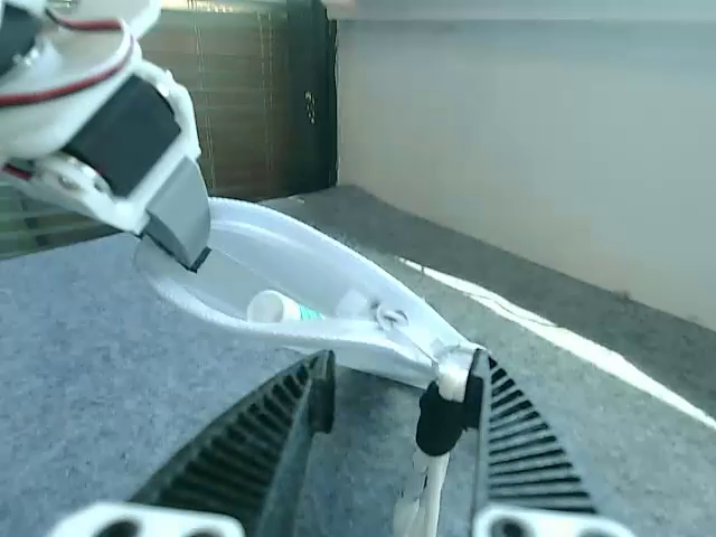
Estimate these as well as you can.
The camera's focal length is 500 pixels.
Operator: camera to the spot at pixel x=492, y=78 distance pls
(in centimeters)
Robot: 50.9
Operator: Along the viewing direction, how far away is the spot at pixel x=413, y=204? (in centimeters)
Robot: 65.1
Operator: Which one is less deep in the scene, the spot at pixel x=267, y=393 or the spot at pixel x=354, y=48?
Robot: spot at pixel x=267, y=393
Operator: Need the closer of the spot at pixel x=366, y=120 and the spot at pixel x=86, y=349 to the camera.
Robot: spot at pixel x=86, y=349
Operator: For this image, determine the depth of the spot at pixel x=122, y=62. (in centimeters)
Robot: 15.1
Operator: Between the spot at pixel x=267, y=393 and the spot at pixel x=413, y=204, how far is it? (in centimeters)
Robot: 55.9
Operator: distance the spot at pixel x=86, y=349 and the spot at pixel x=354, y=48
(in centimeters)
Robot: 47.4
